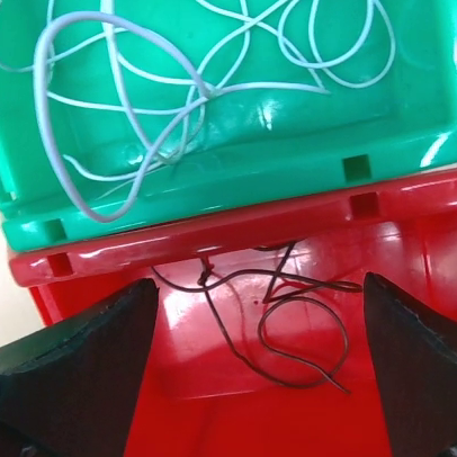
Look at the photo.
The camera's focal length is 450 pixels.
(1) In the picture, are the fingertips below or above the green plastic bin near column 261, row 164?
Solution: below
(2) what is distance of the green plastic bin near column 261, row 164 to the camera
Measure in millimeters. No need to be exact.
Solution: 125 millimeters
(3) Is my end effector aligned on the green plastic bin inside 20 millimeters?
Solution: no
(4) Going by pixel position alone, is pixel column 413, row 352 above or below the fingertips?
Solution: below
